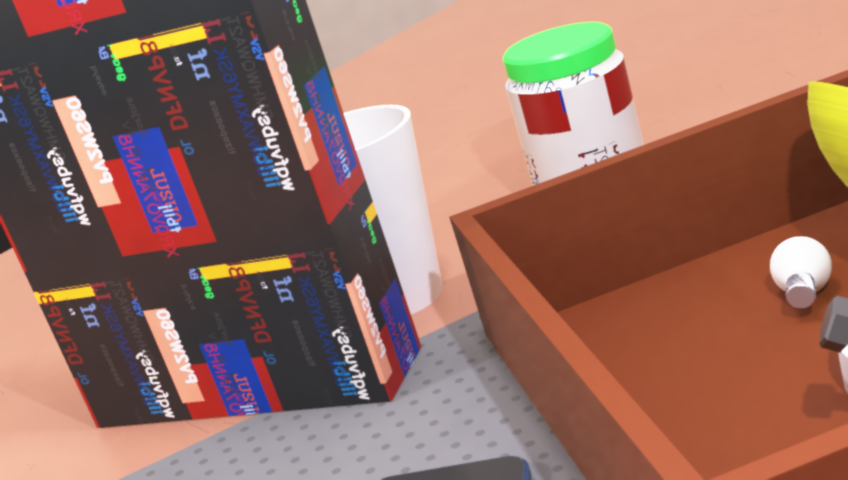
what is distance of the point at (123, 366) to the camera
Use centimetres. 67.2
Who's farther from the camera here, the jar at (570, 99) or the bulb at (800, 269)? jar
Identify whichever of the point at (802, 401) and the point at (507, 221) lies farther from the camera. point at (507, 221)
I'd like the distance from the camera to the point at (790, 259). Use centimetres. 58.5
What's the depth of the point at (791, 146) in this frame? Use centimetres. 66.0
